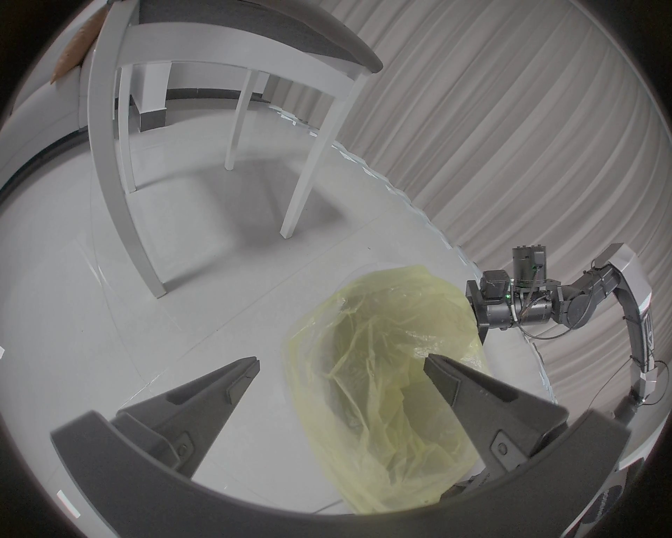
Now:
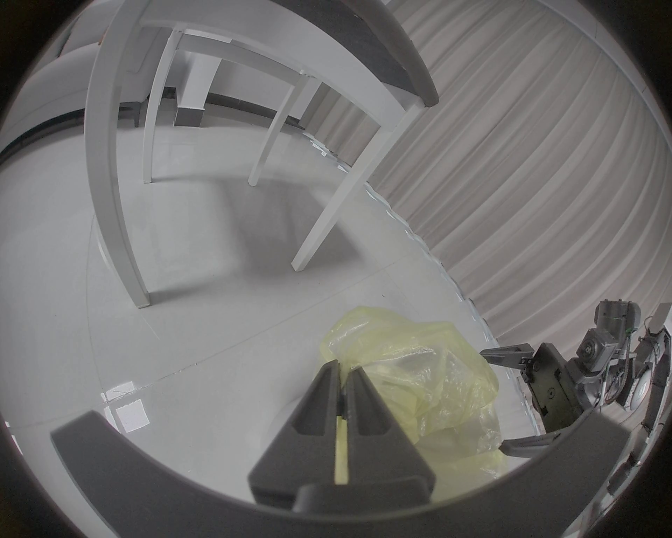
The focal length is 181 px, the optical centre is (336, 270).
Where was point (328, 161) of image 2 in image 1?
[299, 130]
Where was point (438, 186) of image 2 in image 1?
[412, 138]
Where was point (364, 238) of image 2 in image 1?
[345, 199]
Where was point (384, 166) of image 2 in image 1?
[356, 126]
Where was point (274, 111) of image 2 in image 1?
[236, 92]
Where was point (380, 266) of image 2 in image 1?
[363, 222]
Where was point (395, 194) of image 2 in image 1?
[370, 152]
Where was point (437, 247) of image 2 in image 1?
[418, 198]
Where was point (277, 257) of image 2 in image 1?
[266, 230]
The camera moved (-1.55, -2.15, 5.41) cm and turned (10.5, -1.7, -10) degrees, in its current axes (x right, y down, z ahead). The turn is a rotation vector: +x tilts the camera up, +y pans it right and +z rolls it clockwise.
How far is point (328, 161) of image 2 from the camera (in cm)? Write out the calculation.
In image 1: (299, 130)
Lens distortion: too large to triangulate
Depth by eye ≈ 129.9 cm
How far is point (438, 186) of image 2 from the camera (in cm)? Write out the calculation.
In image 1: (412, 138)
Lens distortion: too large to triangulate
Depth by eye ≈ 109.8 cm
